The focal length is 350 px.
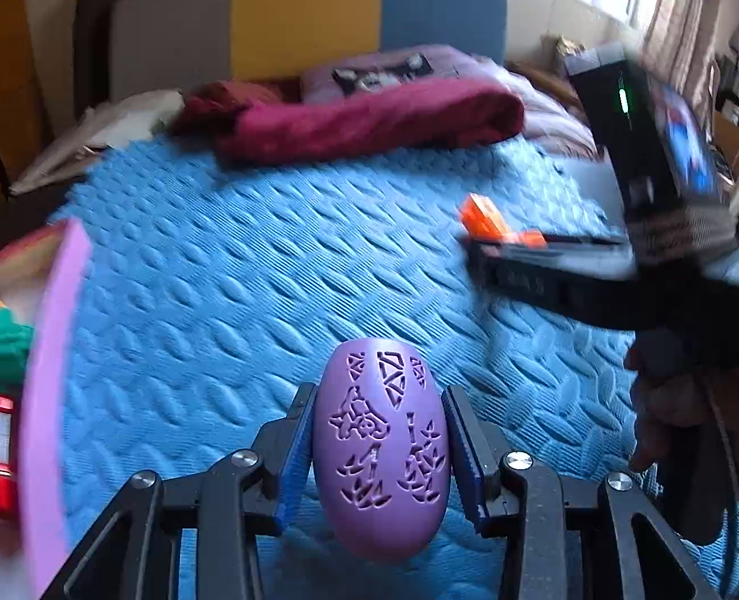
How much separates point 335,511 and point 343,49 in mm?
918

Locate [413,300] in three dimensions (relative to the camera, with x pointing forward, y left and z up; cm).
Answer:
(19.1, -2.4, 0.0)

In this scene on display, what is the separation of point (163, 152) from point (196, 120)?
5.3cm

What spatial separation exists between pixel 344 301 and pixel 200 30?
2.895 ft

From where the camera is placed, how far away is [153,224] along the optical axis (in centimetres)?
22.3

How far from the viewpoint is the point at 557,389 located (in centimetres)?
15.8

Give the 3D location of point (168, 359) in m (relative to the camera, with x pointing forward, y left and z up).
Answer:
(0.153, 0.101, -0.030)

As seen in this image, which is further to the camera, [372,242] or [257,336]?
[372,242]

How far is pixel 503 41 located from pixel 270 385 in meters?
1.038

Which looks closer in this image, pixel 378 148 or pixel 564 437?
pixel 564 437

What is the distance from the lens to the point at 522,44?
0.946 m

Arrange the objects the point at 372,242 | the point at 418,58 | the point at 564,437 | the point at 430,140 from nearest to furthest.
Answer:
the point at 564,437 < the point at 372,242 < the point at 430,140 < the point at 418,58

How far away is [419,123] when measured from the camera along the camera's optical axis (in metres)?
0.291

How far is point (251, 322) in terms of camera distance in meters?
0.173

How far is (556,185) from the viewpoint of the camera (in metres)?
0.316

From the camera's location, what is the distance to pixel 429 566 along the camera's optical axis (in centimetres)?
10.2

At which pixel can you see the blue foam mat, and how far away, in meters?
[212, 273], 0.194 meters

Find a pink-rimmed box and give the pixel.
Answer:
[50, 358]

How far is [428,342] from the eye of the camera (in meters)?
0.173

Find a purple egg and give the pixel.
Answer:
(380, 443)
